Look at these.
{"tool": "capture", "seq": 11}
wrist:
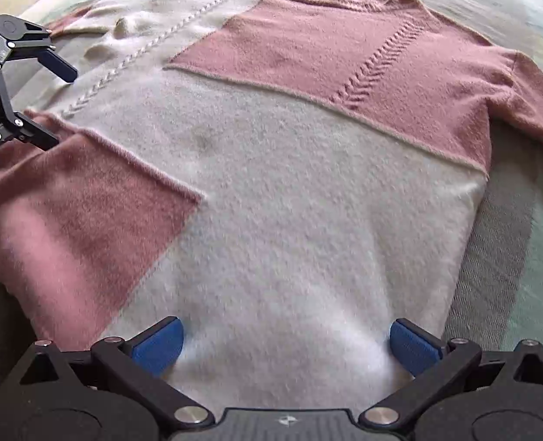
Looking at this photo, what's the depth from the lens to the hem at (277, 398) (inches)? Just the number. 5.0
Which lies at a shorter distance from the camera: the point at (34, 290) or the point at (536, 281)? point at (536, 281)
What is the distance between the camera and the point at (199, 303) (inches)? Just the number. 6.1
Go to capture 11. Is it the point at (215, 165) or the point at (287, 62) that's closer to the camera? point at (215, 165)
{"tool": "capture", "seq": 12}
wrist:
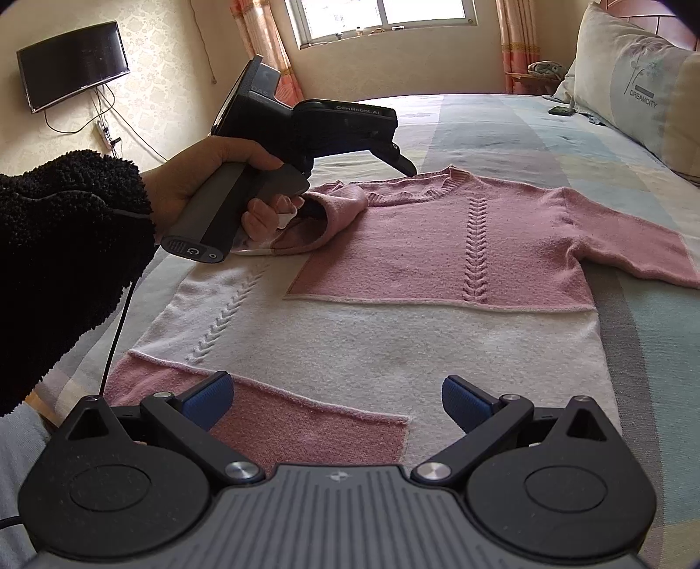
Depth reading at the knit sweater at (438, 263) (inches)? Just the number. 11.5
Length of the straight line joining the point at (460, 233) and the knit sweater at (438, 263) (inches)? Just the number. 2.3
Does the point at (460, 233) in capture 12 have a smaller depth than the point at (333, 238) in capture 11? No
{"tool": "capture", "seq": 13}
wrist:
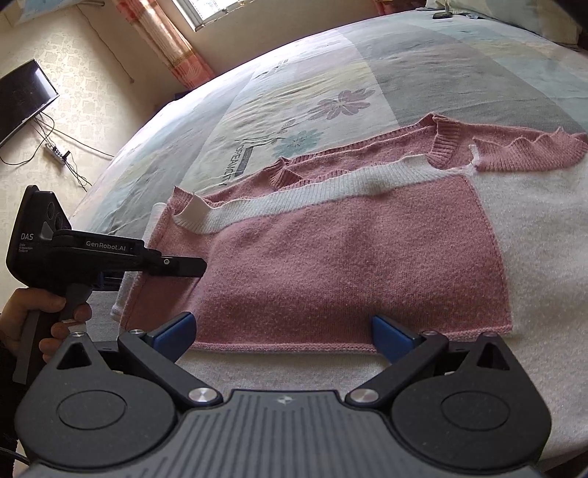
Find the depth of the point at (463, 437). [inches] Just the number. 1.4
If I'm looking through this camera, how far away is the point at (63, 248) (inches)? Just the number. 6.2
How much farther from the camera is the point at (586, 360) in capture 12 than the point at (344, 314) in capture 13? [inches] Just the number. 1.2
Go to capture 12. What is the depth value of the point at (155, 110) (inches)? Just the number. 66.5
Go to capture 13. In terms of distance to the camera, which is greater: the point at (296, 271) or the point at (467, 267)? point at (296, 271)
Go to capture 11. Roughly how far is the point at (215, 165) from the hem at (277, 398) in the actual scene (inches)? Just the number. 5.4
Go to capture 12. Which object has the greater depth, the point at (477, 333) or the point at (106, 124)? point at (106, 124)
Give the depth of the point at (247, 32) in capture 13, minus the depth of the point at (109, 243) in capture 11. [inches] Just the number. 64.9
